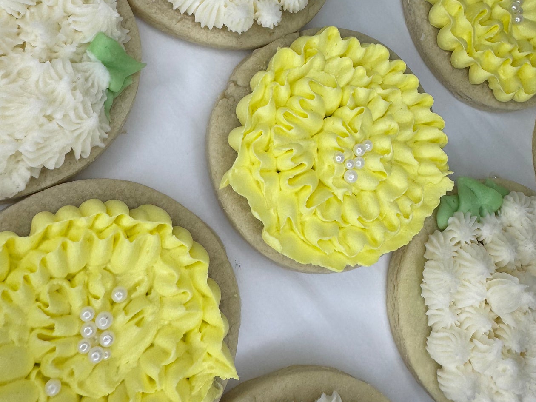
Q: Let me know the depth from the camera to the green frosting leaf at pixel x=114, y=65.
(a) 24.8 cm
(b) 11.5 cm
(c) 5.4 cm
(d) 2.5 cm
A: (a) 24.8 cm
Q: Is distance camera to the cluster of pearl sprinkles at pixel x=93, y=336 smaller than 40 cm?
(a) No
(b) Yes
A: (b) Yes
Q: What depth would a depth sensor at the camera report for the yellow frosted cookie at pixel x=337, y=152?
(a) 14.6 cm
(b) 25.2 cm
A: (b) 25.2 cm
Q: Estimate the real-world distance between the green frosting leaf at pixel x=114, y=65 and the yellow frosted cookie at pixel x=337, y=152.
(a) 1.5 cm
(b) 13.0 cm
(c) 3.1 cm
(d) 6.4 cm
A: (d) 6.4 cm
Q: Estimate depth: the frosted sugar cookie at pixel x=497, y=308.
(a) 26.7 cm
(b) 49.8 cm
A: (a) 26.7 cm
